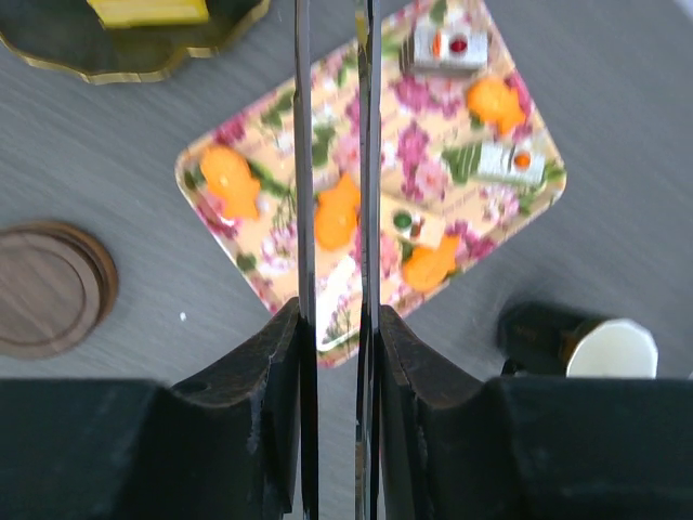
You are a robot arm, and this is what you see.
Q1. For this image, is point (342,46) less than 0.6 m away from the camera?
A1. Yes.

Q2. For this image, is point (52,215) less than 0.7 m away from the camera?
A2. Yes.

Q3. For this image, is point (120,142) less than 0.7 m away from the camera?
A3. Yes.

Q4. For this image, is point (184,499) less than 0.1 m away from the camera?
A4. Yes.

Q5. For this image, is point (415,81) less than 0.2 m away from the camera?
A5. No.

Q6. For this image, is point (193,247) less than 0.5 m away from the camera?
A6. Yes.

